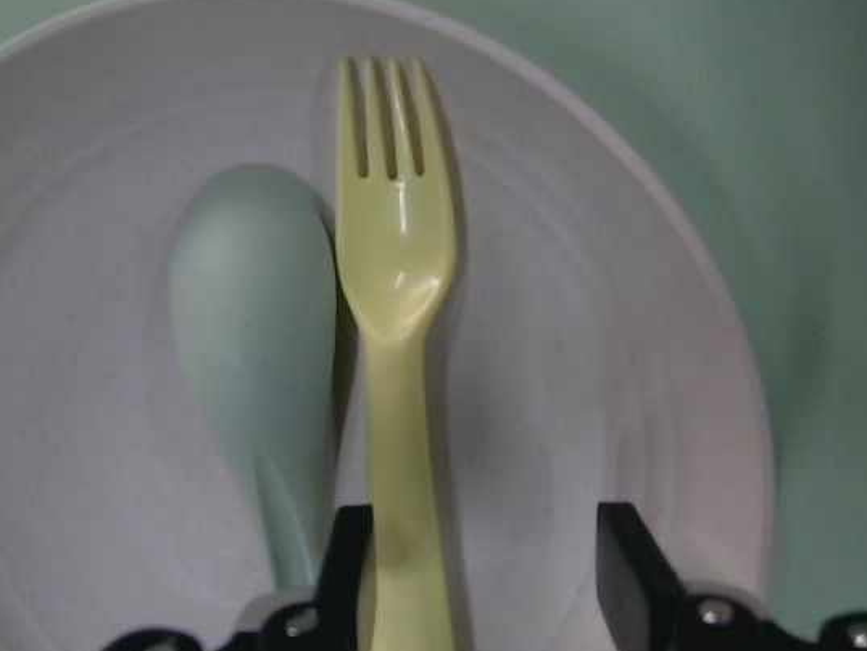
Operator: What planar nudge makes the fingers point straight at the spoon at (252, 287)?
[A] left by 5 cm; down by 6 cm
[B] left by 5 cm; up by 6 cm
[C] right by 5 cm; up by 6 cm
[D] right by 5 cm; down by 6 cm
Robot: B
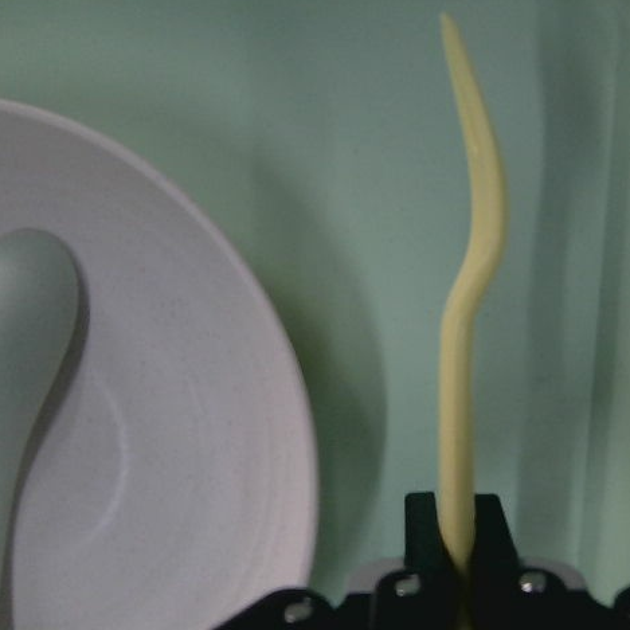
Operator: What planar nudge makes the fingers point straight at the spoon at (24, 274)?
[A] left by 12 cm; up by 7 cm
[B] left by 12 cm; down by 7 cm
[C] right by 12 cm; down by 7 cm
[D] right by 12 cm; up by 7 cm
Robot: A
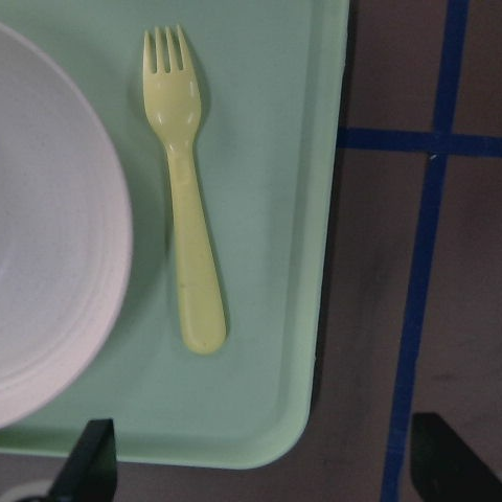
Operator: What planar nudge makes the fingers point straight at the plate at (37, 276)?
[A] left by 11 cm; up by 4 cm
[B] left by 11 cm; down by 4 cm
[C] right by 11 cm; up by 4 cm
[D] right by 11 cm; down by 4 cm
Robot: A
